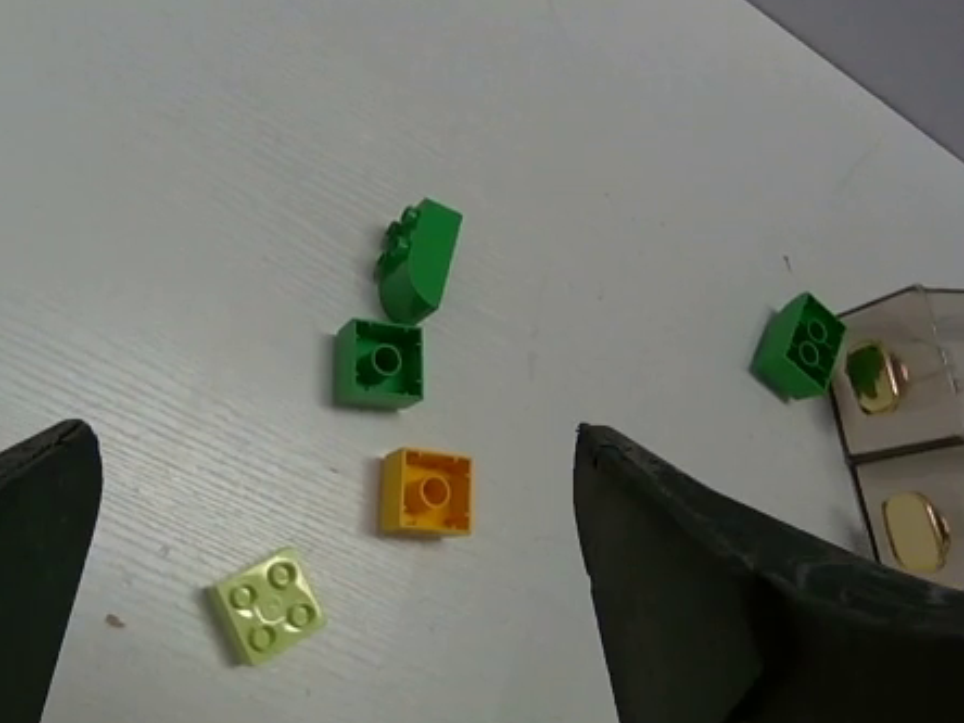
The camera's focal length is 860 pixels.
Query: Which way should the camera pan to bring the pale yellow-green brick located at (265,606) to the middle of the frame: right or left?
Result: left
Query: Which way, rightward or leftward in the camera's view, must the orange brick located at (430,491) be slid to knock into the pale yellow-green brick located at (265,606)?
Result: leftward
